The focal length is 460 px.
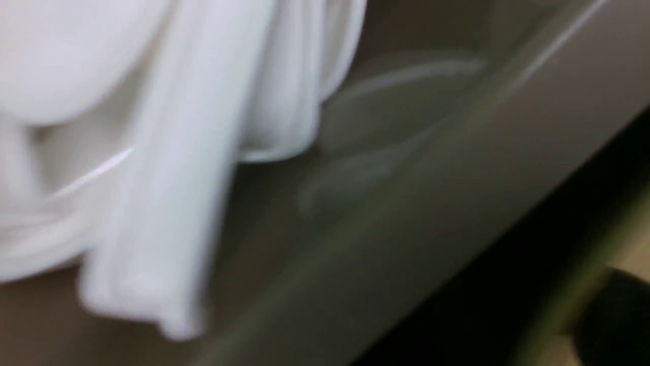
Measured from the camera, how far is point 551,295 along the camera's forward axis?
0.459 feet

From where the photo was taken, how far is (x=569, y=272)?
5.48 inches
